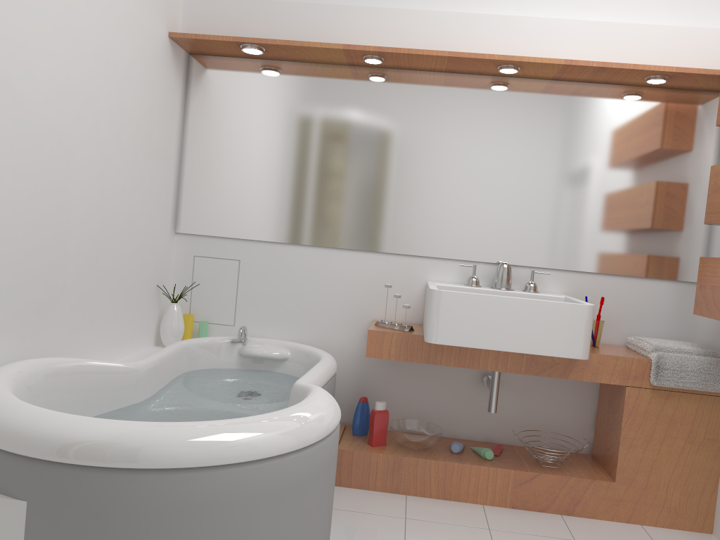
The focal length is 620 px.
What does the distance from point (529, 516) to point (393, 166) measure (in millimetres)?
1681

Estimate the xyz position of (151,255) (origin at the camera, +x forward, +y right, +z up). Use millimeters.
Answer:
(2876, -962, 66)

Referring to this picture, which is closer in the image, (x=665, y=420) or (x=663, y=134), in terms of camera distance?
(x=665, y=420)

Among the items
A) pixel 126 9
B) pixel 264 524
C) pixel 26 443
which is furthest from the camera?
pixel 126 9

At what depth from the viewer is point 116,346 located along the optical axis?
2.61 m

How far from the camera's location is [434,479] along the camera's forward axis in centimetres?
272

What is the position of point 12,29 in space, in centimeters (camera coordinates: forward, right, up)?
(178, -99, 68)

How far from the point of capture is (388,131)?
9.90 feet

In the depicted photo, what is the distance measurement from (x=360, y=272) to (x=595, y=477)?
1.40m

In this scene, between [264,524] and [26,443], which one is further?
[264,524]

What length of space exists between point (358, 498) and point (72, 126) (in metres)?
1.83

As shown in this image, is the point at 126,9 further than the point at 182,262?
No

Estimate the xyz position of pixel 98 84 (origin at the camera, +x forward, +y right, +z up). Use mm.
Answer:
(2268, -953, 676)

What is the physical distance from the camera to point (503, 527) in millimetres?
2500

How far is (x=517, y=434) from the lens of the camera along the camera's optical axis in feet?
9.40

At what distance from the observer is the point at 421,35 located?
9.38 feet

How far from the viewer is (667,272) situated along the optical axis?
293 cm

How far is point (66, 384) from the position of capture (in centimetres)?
195

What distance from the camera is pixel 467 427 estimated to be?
3.05 m

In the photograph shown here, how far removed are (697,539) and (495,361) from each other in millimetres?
1084

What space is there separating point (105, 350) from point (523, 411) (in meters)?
1.93

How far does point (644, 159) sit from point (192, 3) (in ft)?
7.38

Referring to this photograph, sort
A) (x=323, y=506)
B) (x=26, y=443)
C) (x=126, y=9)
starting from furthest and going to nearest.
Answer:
(x=126, y=9) > (x=323, y=506) > (x=26, y=443)
